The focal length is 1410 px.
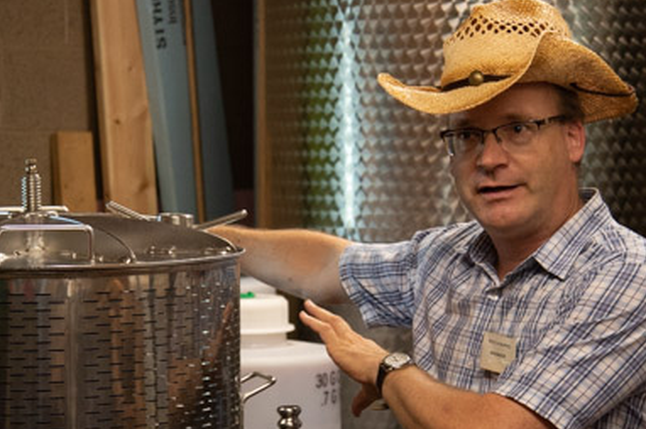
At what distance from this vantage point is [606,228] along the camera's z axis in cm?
238

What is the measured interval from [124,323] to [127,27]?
8.78 ft

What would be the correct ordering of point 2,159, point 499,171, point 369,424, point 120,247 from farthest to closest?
point 2,159, point 369,424, point 499,171, point 120,247

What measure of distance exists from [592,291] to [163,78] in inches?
99.3

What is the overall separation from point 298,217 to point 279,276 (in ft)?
2.81

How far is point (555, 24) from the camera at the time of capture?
242 centimetres

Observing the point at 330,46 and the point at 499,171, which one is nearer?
the point at 499,171

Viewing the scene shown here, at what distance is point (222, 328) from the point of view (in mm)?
2111

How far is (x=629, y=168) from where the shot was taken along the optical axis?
3572 mm

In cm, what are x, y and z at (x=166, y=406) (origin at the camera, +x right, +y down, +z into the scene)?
(-22, 27, 199)

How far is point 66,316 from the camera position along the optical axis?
6.20 feet

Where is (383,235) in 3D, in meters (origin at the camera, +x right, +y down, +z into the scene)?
(0.15, 0.05, 3.56)

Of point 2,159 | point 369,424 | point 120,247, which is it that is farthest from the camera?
point 2,159

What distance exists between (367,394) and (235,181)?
252 cm

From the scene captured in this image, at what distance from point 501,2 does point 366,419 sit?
1439 mm

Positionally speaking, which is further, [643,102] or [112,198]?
[112,198]

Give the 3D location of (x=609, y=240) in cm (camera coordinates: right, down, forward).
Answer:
(47, 4, 235)

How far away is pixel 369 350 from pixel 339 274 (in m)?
0.47

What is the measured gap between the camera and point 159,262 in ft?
6.46

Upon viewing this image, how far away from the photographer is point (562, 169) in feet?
7.83

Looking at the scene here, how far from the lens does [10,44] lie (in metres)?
4.37

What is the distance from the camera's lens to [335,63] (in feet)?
12.0
